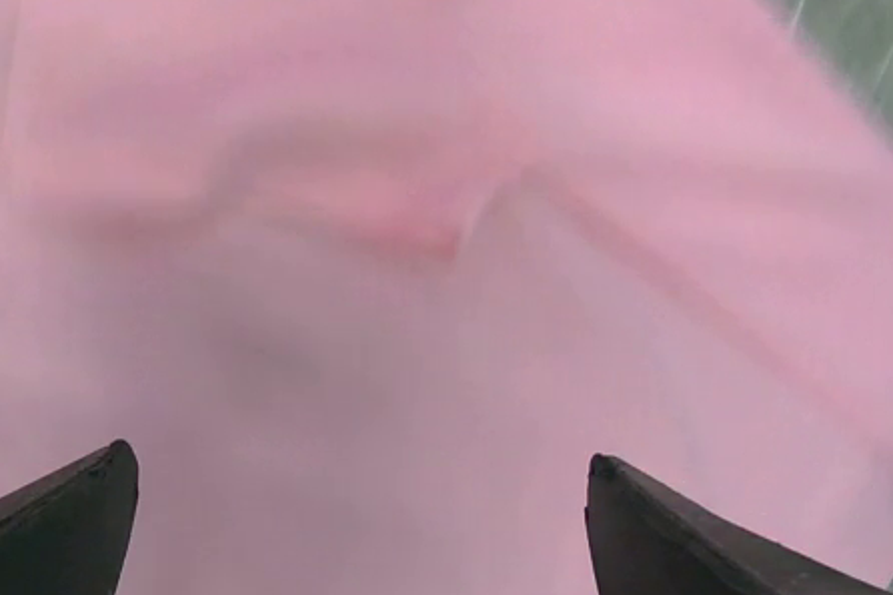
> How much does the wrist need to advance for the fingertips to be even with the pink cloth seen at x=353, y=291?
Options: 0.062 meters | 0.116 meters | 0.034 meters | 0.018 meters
0.116 meters
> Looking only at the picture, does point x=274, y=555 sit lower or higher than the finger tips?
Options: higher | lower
lower
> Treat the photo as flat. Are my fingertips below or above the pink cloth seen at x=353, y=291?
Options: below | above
below
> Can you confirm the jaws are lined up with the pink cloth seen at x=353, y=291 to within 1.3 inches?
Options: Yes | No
No
